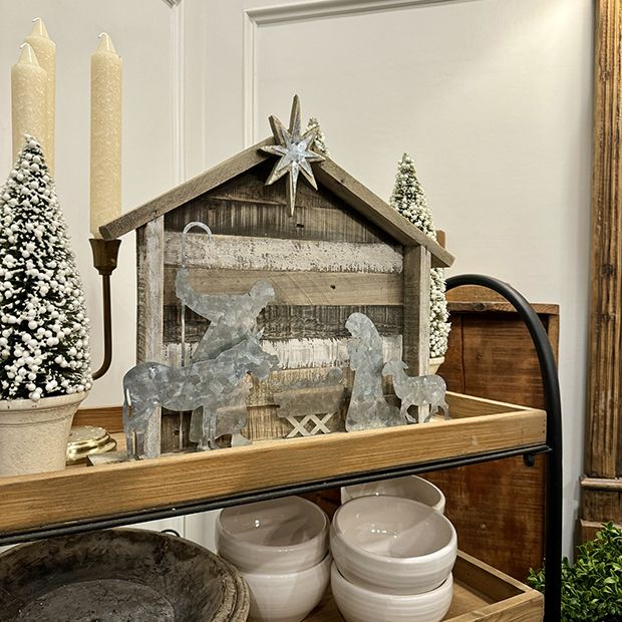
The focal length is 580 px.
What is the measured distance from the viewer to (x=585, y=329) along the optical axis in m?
1.31

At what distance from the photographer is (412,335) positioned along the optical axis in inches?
31.9

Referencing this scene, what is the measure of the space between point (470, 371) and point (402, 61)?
0.75m

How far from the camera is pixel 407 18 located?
1388 millimetres

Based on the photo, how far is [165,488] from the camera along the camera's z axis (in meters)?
0.56

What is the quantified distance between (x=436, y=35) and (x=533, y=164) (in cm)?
38

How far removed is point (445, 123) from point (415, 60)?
0.17 meters

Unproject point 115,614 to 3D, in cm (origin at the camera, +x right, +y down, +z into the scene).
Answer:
(-22, 34, 65)

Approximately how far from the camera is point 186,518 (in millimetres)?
1334

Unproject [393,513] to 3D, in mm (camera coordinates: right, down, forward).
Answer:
(125, 306, 875)

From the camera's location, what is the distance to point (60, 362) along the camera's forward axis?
559 mm

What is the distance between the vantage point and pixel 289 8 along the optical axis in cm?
141

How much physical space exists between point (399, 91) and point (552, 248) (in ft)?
1.69

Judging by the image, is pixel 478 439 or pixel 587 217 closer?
pixel 478 439

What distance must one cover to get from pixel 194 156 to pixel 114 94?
0.59m

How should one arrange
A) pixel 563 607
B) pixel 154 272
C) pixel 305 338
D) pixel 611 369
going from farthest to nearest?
pixel 611 369 > pixel 563 607 > pixel 305 338 > pixel 154 272

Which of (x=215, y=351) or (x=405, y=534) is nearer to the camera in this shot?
(x=215, y=351)

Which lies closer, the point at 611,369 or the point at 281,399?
the point at 281,399

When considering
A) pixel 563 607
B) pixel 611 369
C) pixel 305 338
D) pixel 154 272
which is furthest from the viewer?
pixel 611 369

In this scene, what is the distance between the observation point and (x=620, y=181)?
126 centimetres

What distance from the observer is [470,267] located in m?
1.36

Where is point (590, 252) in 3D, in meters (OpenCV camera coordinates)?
(0.63, -0.13, 1.29)

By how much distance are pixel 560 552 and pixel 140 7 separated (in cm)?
131
